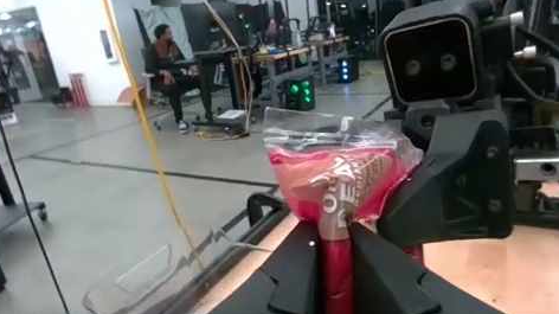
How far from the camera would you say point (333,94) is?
about 5.859 m
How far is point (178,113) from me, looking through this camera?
about 5.383 m
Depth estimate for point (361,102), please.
about 5.192 m
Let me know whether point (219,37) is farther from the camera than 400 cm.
yep
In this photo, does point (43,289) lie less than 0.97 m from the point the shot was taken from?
nope
